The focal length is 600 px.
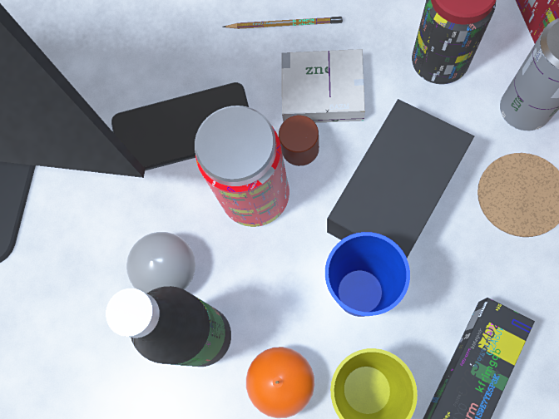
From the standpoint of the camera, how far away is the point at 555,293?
58.8cm

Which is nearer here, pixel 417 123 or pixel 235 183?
pixel 235 183

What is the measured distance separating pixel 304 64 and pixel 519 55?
23.3 cm

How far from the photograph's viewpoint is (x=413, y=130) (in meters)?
0.58

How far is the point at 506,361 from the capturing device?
541 mm

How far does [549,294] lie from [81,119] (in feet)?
1.50

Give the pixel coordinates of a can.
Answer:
[552,71]

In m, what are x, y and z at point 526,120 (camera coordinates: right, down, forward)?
(0.247, -0.089, 0.608)

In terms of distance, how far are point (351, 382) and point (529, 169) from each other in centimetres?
28.0

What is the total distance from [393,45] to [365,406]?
1.262 feet

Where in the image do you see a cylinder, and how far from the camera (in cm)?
[299,140], 60.5 cm

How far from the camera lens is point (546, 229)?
23.65 inches

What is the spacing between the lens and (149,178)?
65.2cm

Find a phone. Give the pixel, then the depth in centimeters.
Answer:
(172, 124), 65.8 centimeters

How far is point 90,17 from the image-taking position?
2.338 ft

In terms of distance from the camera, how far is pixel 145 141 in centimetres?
65.5

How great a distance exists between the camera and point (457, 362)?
54.4 centimetres

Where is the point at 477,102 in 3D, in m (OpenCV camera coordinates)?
(0.210, -0.114, 0.646)

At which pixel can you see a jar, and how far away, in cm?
[243,165], 49.0 cm
